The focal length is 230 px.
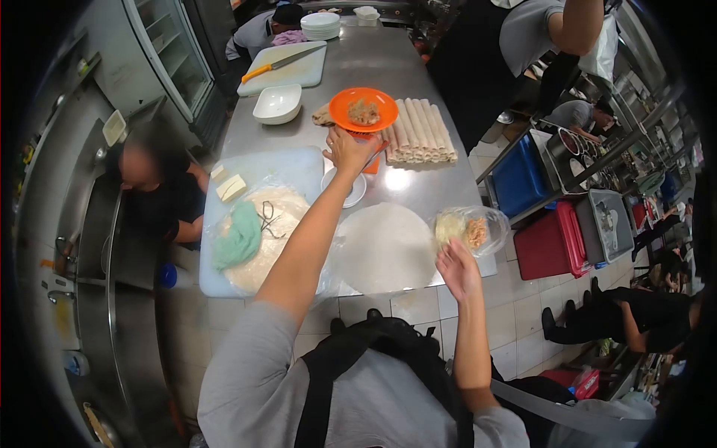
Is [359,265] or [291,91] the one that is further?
[291,91]

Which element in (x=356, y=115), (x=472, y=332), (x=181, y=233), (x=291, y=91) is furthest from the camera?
(x=181, y=233)

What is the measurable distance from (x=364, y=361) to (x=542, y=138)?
129.1 cm

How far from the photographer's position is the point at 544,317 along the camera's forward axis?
128.1 cm

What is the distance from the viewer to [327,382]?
0.22 metres

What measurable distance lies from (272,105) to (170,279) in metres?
1.28

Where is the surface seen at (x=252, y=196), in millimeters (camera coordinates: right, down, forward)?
(-279, -71, 531)

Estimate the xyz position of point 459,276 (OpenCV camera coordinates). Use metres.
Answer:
(0.181, 0.097, 0.390)

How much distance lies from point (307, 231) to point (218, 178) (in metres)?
0.39

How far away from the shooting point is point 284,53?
74.5 centimetres

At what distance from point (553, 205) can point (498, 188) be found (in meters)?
0.46

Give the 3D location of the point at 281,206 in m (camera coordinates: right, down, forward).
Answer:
(-0.190, -0.041, 0.519)

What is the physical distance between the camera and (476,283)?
0.36 m

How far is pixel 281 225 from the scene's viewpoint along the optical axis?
50.6 cm

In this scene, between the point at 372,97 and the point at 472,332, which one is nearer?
the point at 472,332

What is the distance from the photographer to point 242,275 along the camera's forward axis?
462mm

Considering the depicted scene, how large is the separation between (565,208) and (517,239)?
59.0cm

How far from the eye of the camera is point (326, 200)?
1.303ft

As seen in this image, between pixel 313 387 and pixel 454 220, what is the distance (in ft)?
1.49

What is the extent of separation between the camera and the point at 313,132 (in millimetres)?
652

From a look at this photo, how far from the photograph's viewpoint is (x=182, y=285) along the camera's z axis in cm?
112.9

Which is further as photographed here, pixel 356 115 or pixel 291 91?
pixel 291 91

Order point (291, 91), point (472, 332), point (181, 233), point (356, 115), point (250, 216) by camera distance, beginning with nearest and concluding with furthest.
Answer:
point (472, 332), point (356, 115), point (250, 216), point (291, 91), point (181, 233)
